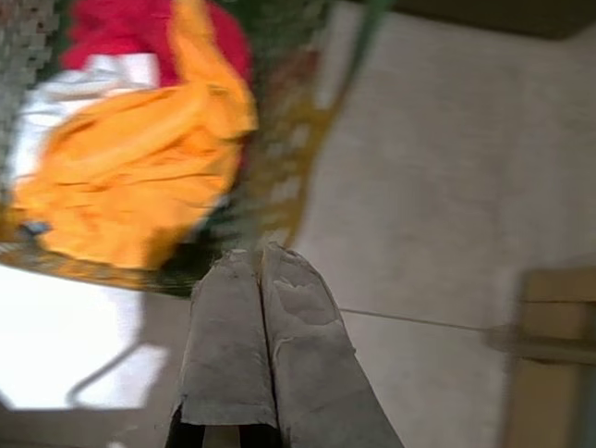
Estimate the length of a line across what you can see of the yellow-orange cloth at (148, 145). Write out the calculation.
True span: about 14.4 cm
Opposite edges: (100, 102), (215, 205)
Span in pixels = sqrt((215 - 100)^2 + (205 - 102)^2) = 154 px
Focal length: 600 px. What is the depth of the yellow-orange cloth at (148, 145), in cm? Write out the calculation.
Depth = focal length * true span / span in pixels = 600 * 14.4 / 154 = 56.1 cm
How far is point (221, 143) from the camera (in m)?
0.56
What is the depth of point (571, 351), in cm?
59.5
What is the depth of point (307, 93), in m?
0.45
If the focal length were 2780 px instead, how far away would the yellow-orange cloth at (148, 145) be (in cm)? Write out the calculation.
Depth = focal length * true span / span in pixels = 2780 * 14.4 / 154 = 259.9 cm
